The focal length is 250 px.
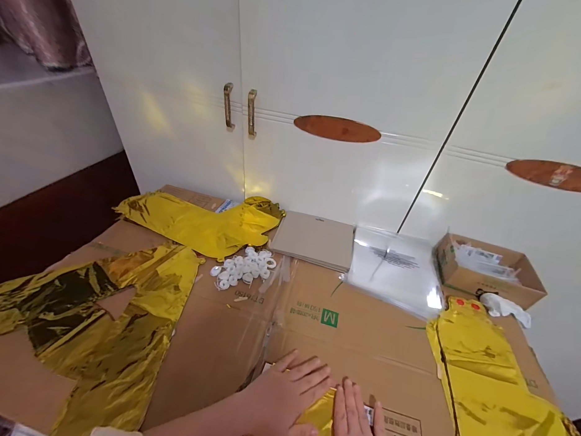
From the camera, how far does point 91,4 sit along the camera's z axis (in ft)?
2.073

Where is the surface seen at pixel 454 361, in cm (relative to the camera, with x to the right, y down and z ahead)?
(30.4, 26.7, 45.7)

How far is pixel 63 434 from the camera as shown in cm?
33.2

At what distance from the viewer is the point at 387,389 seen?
1.360 feet

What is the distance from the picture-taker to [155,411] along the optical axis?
1.174 ft

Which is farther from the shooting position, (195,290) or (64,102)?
(64,102)

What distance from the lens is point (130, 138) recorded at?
0.854 meters

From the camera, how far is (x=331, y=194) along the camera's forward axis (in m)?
0.722

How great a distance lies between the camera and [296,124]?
23.11 inches

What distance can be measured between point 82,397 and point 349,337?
43.7 cm

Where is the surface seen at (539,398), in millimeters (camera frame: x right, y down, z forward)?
(432, 314, 428)

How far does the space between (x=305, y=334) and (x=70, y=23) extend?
3.974 feet

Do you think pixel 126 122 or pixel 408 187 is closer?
pixel 408 187

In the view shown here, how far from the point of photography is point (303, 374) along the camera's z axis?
40.9cm

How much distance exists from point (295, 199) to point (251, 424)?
0.524 meters

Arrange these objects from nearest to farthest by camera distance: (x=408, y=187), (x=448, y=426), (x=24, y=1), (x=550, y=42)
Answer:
1. (x=448, y=426)
2. (x=550, y=42)
3. (x=408, y=187)
4. (x=24, y=1)

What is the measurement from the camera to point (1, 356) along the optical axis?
16.04 inches

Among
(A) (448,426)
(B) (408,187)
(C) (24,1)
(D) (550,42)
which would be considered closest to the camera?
(A) (448,426)

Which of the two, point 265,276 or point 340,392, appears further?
point 265,276

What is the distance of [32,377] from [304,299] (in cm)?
50.8

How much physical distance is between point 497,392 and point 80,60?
1.471 meters

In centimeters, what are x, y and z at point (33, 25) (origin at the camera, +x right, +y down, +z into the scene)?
(-76.6, -57.5, 73.5)

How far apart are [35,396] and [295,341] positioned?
48.3 cm
